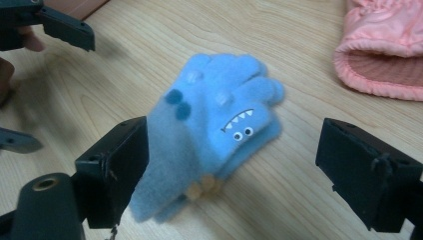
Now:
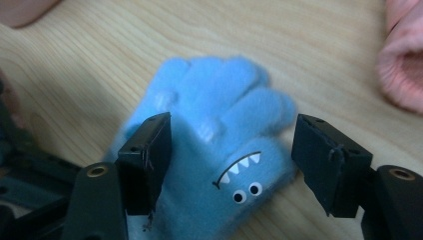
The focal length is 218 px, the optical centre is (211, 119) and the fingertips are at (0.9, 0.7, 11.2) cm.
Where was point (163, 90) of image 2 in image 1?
[192, 71]
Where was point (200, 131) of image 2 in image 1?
[217, 97]
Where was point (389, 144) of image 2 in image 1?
[343, 112]
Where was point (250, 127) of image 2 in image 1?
[252, 101]
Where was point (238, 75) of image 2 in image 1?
[246, 67]
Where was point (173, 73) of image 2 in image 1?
[199, 63]
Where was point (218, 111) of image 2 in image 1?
[230, 87]
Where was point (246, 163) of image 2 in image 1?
[243, 116]
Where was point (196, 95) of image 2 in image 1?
[215, 76]
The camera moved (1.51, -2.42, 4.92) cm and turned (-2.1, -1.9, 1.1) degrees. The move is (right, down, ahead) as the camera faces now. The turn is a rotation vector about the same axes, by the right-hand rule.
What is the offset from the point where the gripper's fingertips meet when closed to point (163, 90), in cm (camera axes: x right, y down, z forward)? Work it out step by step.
In image 1: (192, 71)
Lens distortion: small
Corrected for the turn = (192, 71) rotated by (2.1, 1.9, -1.1) degrees = (198, 63)
Parallax in x = 198 - 163 = 35 px
Pixels from centre = 198 - 211 = -13 px
Depth = (focal length × move right - pixels from centre × move ahead) / parallax = (218 × 1.51 - (-13) × 4.92) / 35 = (329.18 - (-63.96)) / 35 = 393.14 / 35 = 11.2 cm
Right of the camera = (x - centre x) × depth / focal length = (163 - 211) × 11.2 / 218 = -2.5 cm
Down from the camera = (y - centre y) × depth / focal length = (90 - 119) × 11.2 / 218 = -1.5 cm
Offset = (right, down, depth) - fingertips = (-2.5, -1.5, 11.2) - (0.9, 0.7, 11.2) = (-3.4, -2.2, 0.0) cm
Between the fingers? no
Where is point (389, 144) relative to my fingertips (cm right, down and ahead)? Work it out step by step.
In image 1: (343, 112)
Lens distortion: small
Corrected for the turn = (343, 112) rotated by (2.1, 1.9, -1.1) degrees = (353, 101)
Parallax in y = 101 - 144 = -43 px
Pixels from centre = 101 - 119 = -18 px
Depth = (focal length × move down - pixels from centre × move ahead) / parallax = (218 × (-2.42) - (-18) × 4.92) / (-43) = (-527.56 - (-88.56)) / (-43) = -439 / (-43) = 10.2 cm
Right of the camera ≈ 8.5 cm
Down from the camera ≈ 1.2 cm
Offset = (right, down, depth) - fingertips = (8.5, 1.2, 10.2) - (0.9, 0.7, 11.2) = (7.6, 0.5, -1.0) cm
Between the fingers? no
